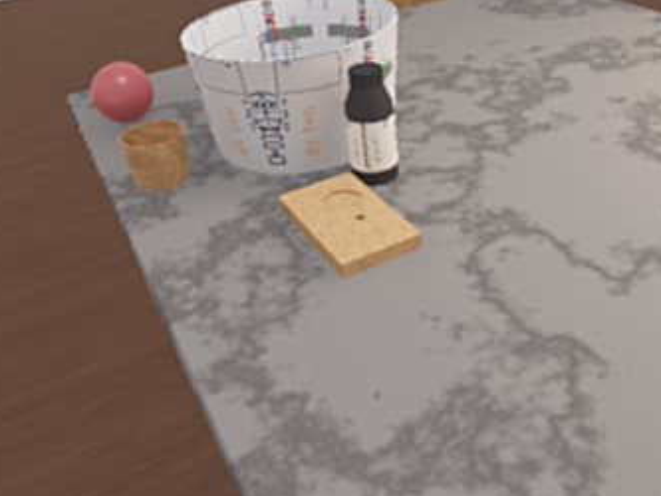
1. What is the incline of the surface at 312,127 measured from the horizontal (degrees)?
84°
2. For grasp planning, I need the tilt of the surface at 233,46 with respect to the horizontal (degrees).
85°
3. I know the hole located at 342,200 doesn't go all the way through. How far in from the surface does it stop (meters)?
0.003m
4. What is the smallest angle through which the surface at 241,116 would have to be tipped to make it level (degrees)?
84°
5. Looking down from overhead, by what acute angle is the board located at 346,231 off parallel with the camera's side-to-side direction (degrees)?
64°
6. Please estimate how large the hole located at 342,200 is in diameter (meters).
0.034m
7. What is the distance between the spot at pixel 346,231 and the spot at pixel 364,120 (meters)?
0.105m
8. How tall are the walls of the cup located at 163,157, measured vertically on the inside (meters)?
0.044m
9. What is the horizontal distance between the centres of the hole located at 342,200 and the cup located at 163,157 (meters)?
0.200m
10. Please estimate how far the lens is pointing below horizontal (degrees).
35°
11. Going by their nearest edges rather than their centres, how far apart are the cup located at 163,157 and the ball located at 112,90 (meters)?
0.102m
